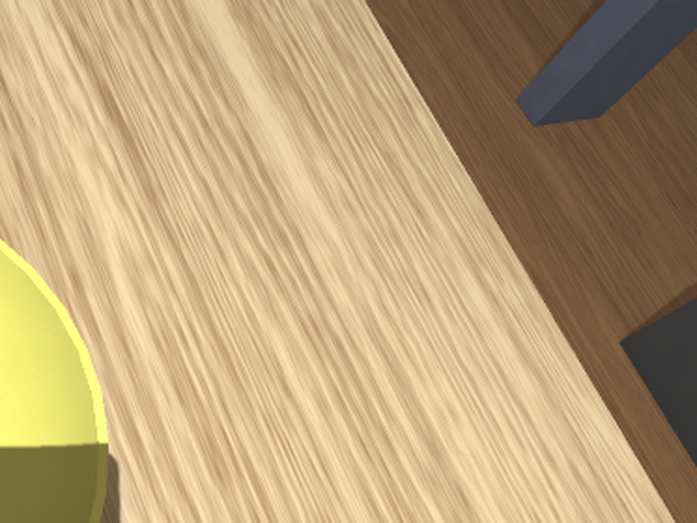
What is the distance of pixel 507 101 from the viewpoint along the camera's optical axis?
1.771 metres

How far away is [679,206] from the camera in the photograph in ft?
6.100

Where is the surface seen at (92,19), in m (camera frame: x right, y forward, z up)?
(-0.126, 0.366, 0.118)

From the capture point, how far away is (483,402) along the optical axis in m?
0.352

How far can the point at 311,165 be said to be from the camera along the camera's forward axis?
1.253 feet

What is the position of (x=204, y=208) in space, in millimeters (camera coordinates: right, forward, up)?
(-66, 337, 24)

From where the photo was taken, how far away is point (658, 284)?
1667mm

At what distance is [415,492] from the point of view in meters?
0.310

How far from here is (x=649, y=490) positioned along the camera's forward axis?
37.0cm

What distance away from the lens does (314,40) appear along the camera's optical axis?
17.11 inches

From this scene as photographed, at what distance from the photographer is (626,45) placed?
63.54 inches
